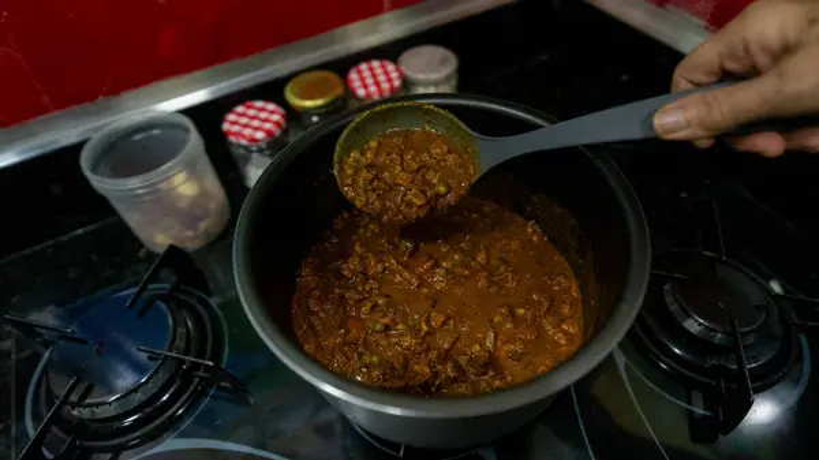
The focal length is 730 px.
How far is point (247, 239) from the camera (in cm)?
43.4
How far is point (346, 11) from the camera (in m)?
0.62
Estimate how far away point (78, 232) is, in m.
0.60
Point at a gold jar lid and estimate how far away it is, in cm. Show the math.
Location: (314, 90)
Edges: (284, 97), (343, 83)
Apparent size = sqrt((343 - 284)^2 + (97 - 83)^2) = 61 px
Physical size: about 4.8 cm
Depth = focal length * physical size / apparent size = 730 * 4.8 / 61 = 57.4 cm
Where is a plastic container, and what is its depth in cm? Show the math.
Location: (159, 180)
Edges: (105, 128), (216, 236)
Apparent size = sqrt((216 - 105)^2 + (236 - 128)^2) = 155 px
Physical size: about 11.8 cm
Depth = focal length * physical size / apparent size = 730 * 11.8 / 155 = 55.6 cm
